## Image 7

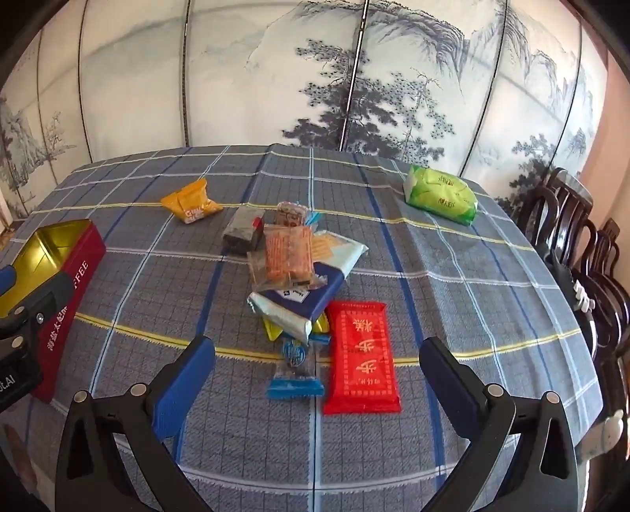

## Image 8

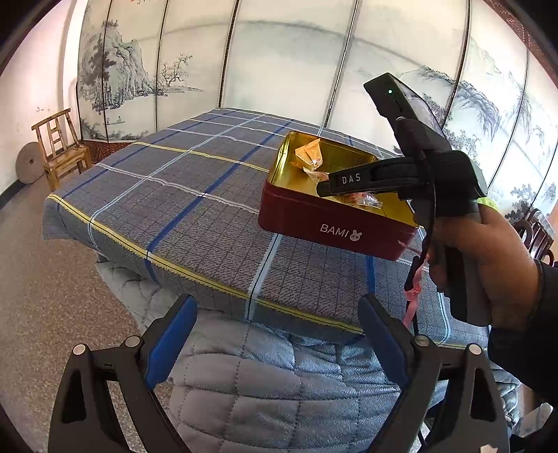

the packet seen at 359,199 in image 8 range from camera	0.237 m
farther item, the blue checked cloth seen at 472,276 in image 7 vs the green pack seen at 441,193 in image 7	the green pack
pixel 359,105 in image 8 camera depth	0.734 m
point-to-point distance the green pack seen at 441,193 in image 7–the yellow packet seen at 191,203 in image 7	0.402 m
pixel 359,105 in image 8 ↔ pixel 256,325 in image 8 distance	0.914 m
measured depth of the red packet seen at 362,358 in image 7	0.191 m
